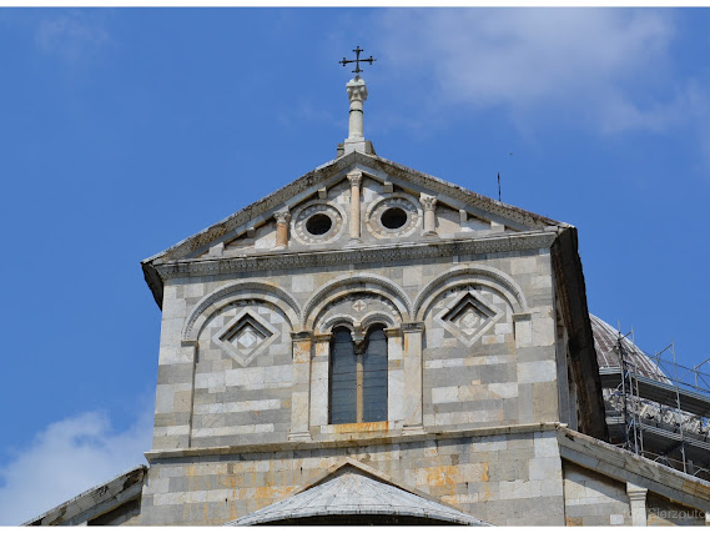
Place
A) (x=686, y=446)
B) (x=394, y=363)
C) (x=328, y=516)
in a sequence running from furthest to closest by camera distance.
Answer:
1. (x=686, y=446)
2. (x=394, y=363)
3. (x=328, y=516)

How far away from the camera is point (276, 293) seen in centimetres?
3153

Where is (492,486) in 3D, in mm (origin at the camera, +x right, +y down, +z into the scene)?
(2179, 3486, 28924)

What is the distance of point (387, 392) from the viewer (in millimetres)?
30266

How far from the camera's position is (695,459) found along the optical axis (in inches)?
2115

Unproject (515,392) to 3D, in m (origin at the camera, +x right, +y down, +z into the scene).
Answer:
(2.62, 2.05, 29.67)

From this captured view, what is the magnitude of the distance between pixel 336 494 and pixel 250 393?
3.77 meters

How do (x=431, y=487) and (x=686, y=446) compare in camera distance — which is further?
(x=686, y=446)

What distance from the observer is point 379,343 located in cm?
3081

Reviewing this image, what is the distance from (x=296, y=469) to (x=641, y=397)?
27.6m

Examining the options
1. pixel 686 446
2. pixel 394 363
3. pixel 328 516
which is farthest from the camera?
pixel 686 446

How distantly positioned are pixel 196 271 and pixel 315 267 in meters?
2.16

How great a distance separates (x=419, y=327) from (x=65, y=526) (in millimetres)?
6687

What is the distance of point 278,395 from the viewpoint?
30405 millimetres

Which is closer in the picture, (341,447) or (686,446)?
(341,447)

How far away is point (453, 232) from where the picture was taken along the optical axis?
3163cm

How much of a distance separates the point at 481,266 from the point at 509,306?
90cm

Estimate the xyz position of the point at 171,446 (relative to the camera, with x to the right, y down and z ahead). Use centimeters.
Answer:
(-305, 299, 3028)

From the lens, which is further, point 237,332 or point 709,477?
point 709,477

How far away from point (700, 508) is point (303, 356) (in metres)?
7.12

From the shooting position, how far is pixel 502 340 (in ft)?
99.3

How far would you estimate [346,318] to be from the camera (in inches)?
1220

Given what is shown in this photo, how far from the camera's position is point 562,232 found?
31176mm
